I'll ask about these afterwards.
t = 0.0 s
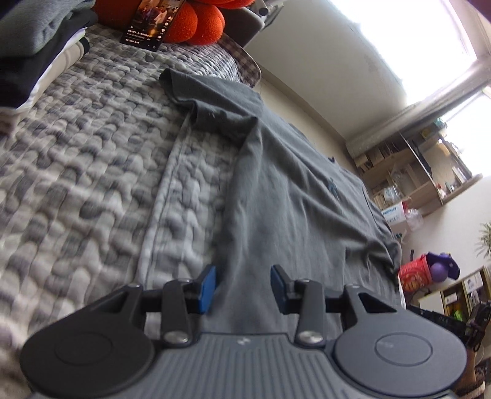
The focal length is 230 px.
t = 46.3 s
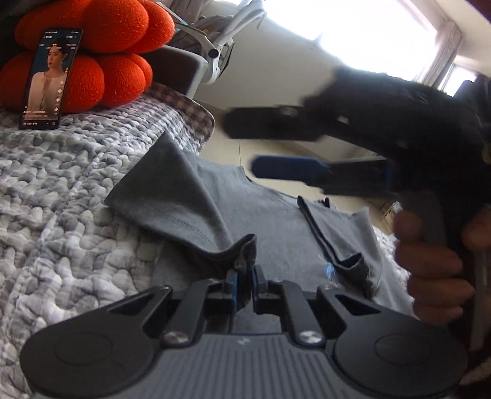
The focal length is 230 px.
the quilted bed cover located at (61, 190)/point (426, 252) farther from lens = quilted bed cover located at (61, 190)
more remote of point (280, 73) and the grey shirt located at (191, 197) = point (280, 73)
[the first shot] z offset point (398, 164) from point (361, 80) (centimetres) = 31
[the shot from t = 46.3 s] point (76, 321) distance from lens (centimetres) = 6
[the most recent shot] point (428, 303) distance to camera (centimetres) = 10
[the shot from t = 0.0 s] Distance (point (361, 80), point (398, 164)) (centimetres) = 103
